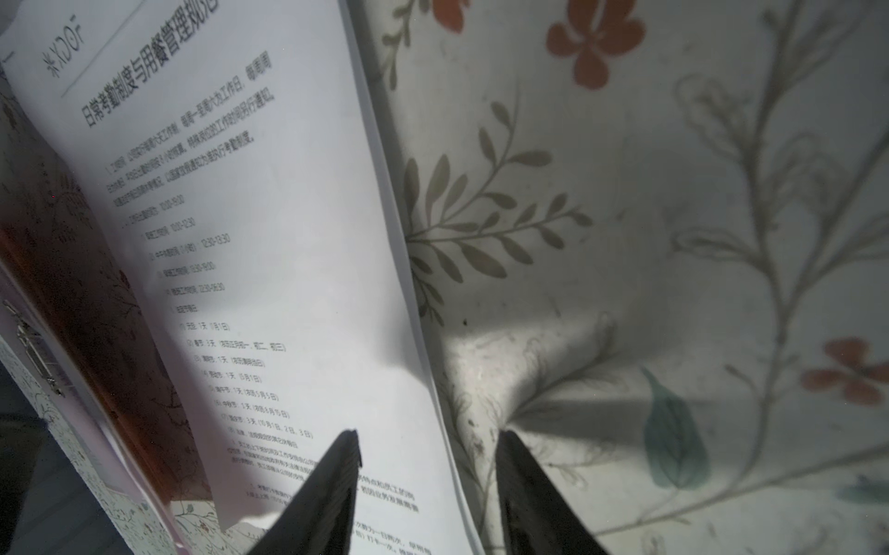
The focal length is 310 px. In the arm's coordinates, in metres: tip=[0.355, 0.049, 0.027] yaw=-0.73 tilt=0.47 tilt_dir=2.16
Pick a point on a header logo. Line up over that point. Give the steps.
Header logo: at (64, 49)
Where the gripper would land: (448, 405)
Offset right in the image ≈ -0.185 m
Offset up in the image ≈ 0.119 m
Image right, in the arm's axes = (cos(yaw), sin(yaw)) = (cos(-0.73), sin(-0.73)) = (0.745, -0.667)
Image up, in the arm's axes = (-sin(yaw), cos(yaw)) = (0.667, 0.745)
Move = offset right * image right + offset up * image up = -0.185 * (0.745, -0.667) + 0.119 * (0.667, 0.745) = (-0.058, 0.212) m
New position = tip + move = (0.355, 0.049) + (-0.058, 0.212) = (0.297, 0.261) m
Distance to move = sqrt((-0.058)^2 + 0.212^2) = 0.220 m
Lined up already (within 0.02 m)? 0.220 >= 0.02, so no
